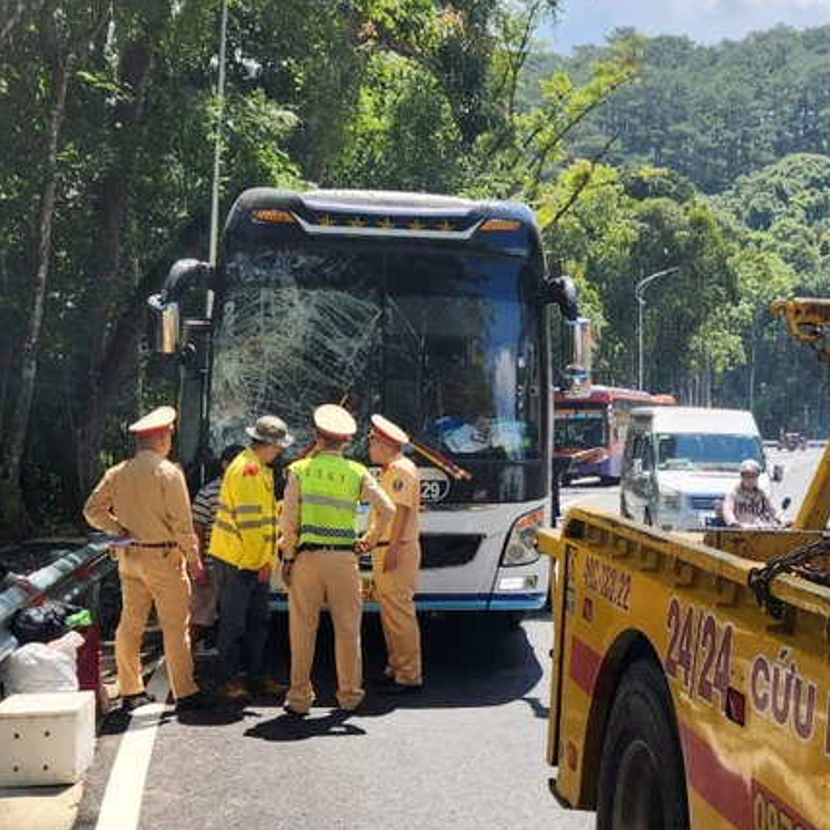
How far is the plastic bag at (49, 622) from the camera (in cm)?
756.6
